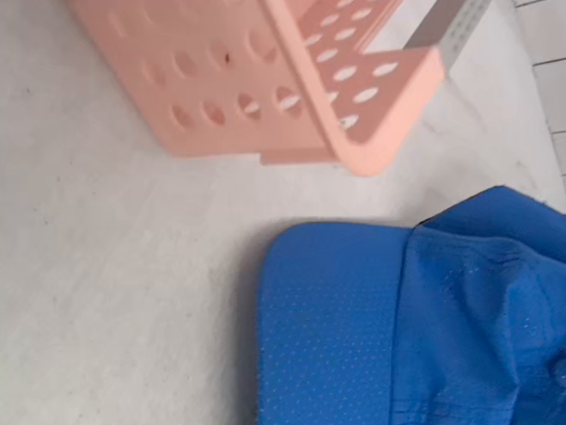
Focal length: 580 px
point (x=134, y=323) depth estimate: 201 millimetres
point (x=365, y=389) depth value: 251 millimetres
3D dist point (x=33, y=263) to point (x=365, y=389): 148 millimetres
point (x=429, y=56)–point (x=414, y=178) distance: 167 millimetres
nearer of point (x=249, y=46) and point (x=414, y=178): point (x=249, y=46)
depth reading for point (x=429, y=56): 194 millimetres
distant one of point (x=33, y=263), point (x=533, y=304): point (x=533, y=304)
